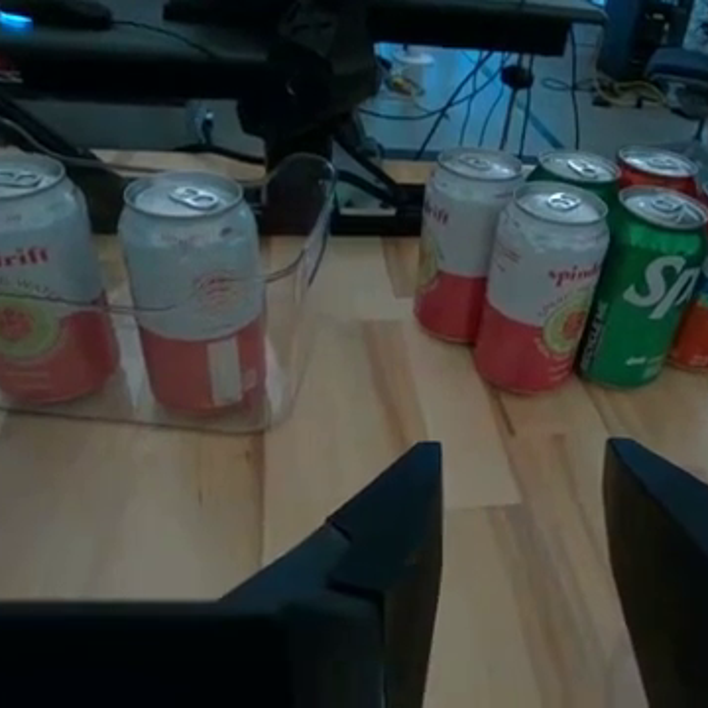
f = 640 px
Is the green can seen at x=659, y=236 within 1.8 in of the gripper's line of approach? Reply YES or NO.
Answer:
NO
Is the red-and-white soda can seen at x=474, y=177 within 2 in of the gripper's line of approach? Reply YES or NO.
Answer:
YES
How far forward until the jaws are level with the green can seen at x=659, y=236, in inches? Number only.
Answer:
10.6
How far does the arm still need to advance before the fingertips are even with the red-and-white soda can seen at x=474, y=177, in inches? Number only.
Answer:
11.9
